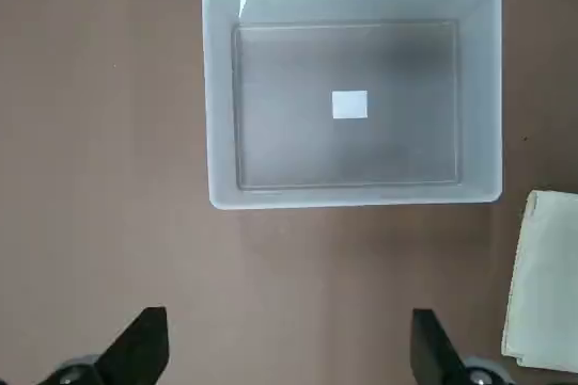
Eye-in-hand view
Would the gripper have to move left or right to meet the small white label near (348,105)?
Right.

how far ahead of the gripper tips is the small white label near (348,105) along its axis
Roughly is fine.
About 413 millimeters.

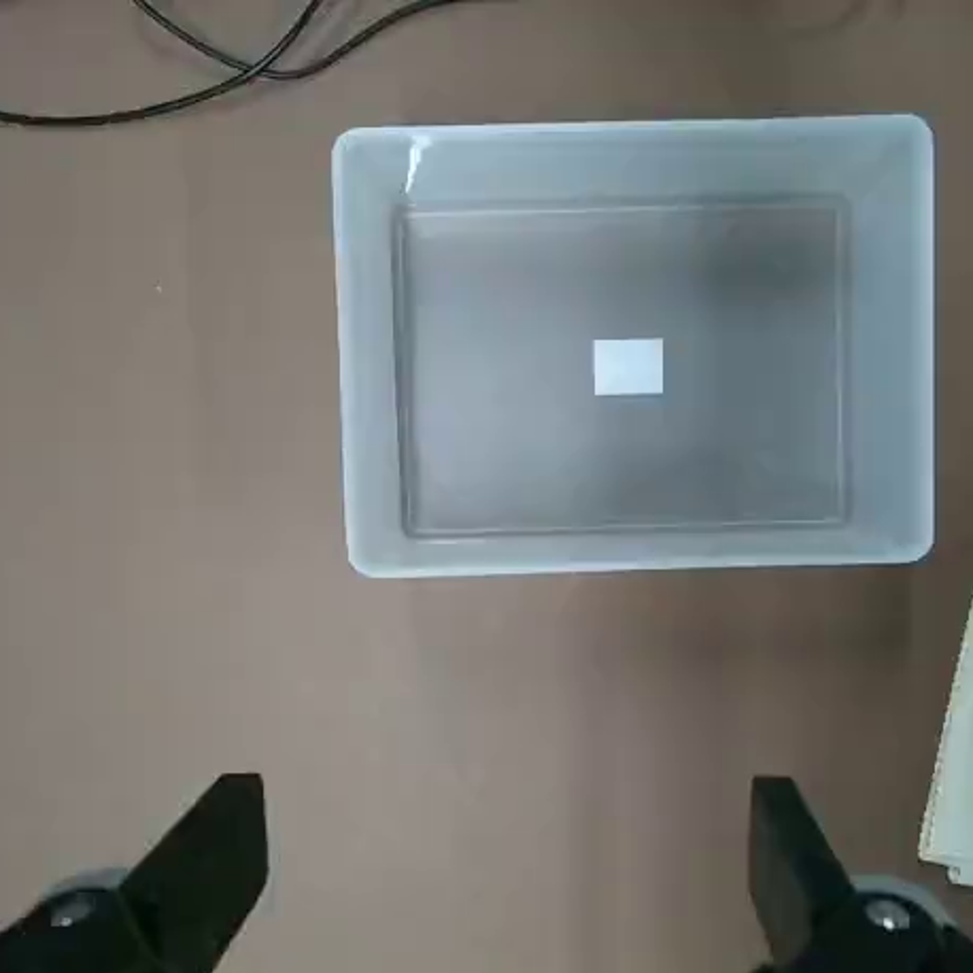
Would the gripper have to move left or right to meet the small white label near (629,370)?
Right.

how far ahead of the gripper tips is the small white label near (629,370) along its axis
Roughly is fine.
About 409 millimeters.

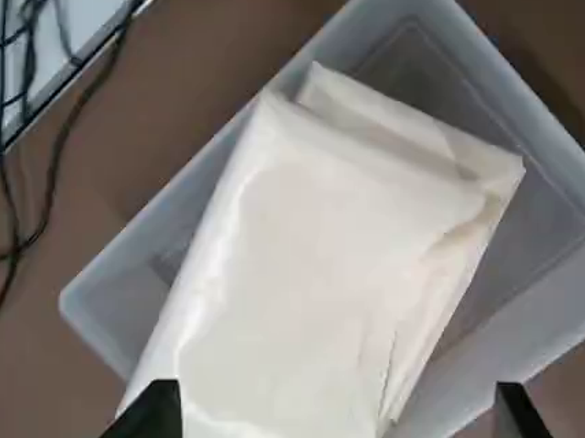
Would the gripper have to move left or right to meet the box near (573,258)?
Right.

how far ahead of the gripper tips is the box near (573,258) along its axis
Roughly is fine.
About 251 millimeters.

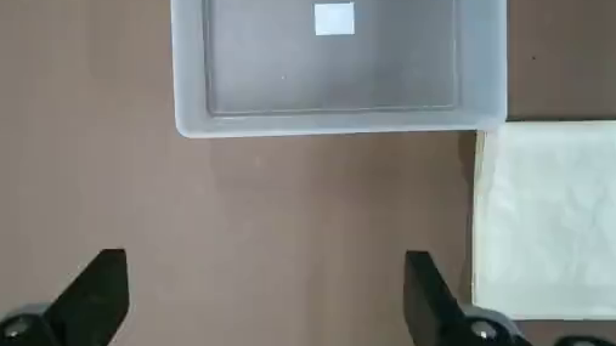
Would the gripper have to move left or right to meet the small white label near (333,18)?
Right.

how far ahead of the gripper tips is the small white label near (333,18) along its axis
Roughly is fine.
About 415 millimeters.

